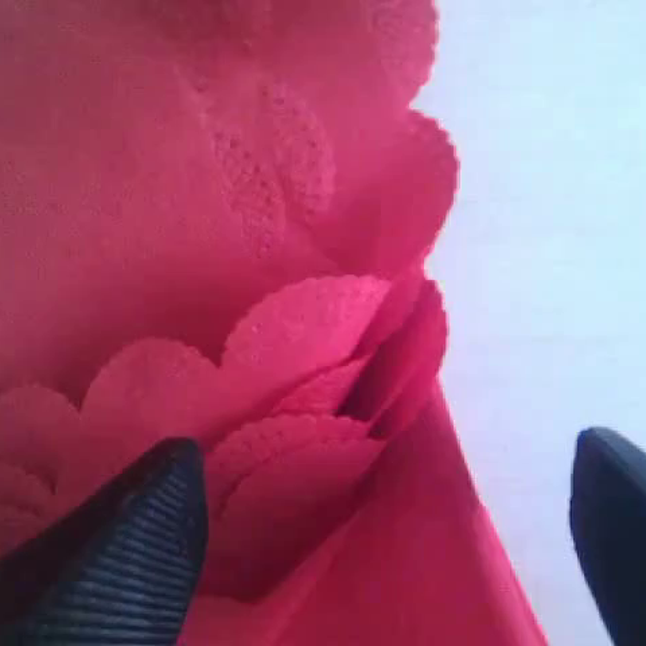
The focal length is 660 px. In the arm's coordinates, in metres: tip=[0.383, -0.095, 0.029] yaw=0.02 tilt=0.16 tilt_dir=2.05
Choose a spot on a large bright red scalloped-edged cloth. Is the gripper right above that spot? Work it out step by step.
Large bright red scalloped-edged cloth: at (202, 191)
Spot straight below the gripper: (391, 432)
Gap right in the image ≈ -0.044 m
Gap up in the image ≈ 0.049 m
Image right, in the arm's axes = (cos(yaw), sin(yaw)) = (cos(0.02), sin(0.02)) = (1.000, 0.020)
Image up, in the arm's axes = (-sin(yaw), cos(yaw)) = (-0.020, 1.000)
Move = gap right · image right + gap up · image up = -0.044 · (1.000, 0.020) + 0.049 · (-0.020, 1.000) = (-0.045, 0.048) m
New position = tip + move = (0.383, -0.095) + (-0.045, 0.048) = (0.338, -0.047) m
Length of the move = √((-0.045)² + 0.048²) = 0.066 m
Lined up (within 0.02 m)? 0.066 ≥ 0.02, so no
